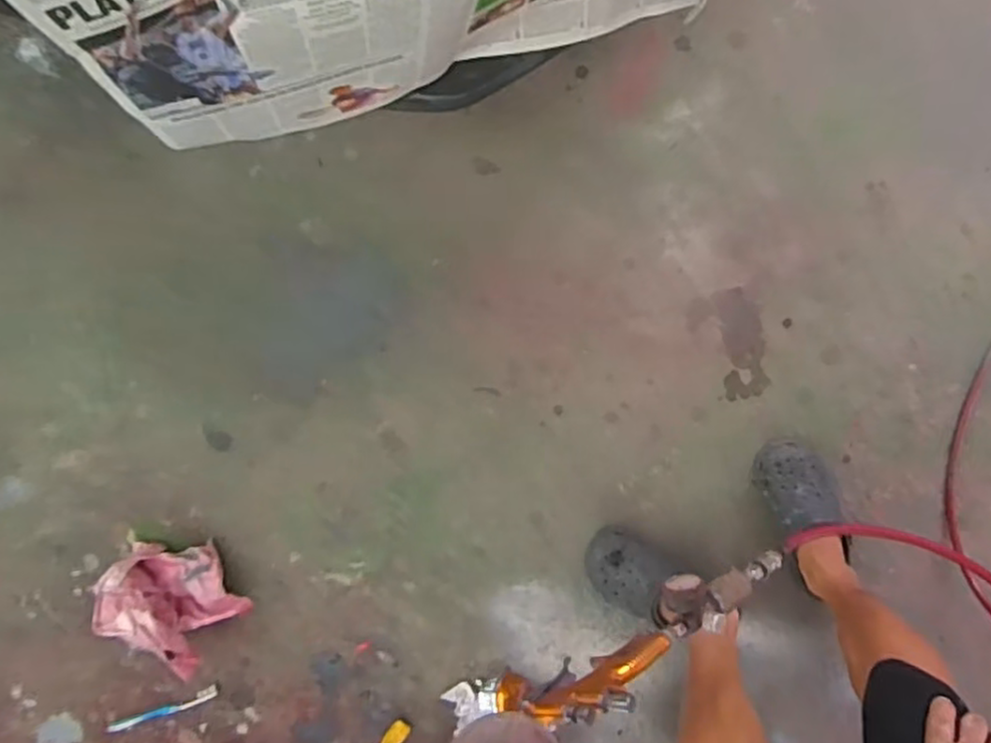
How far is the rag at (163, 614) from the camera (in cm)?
113.8
